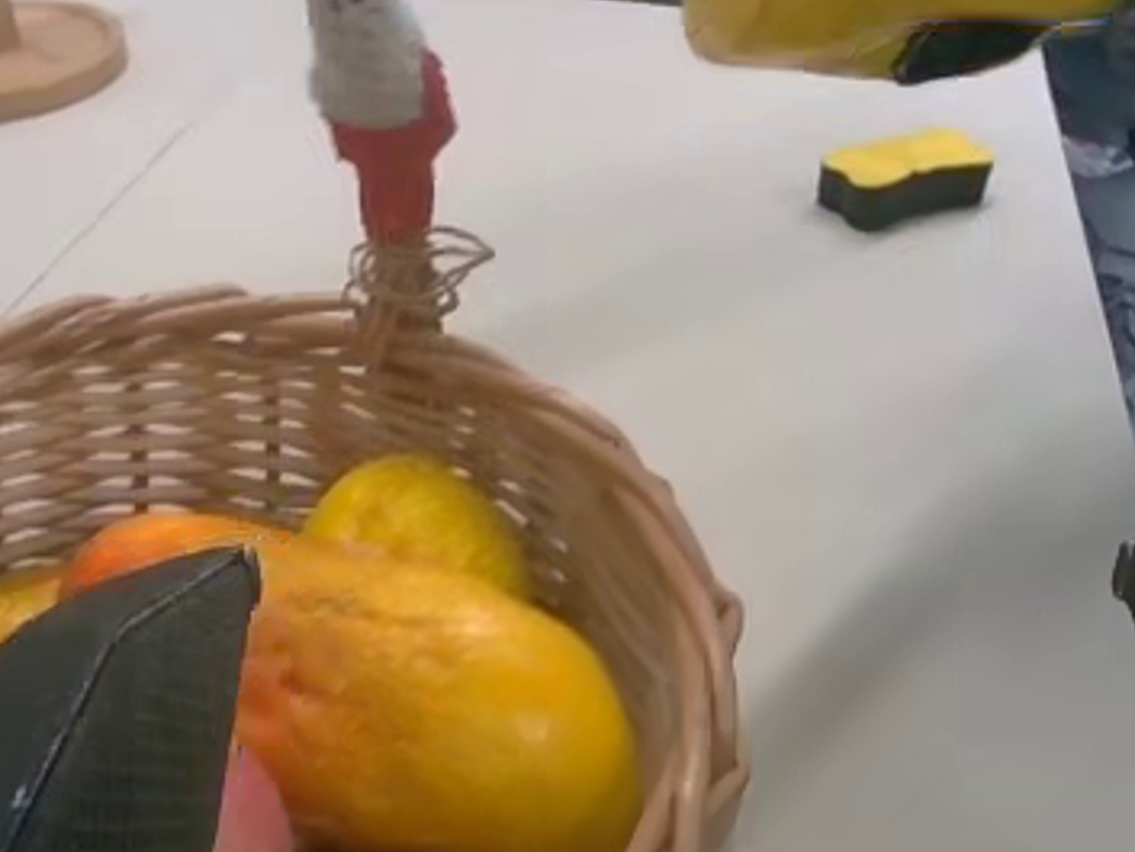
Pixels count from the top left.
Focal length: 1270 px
Along the viewing direction, how far away is the small sponge, in mm? Answer in JSON.

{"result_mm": 527}

Measure longest side of the small sponge. Report lengths in mm. Answer in JSON.

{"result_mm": 76}

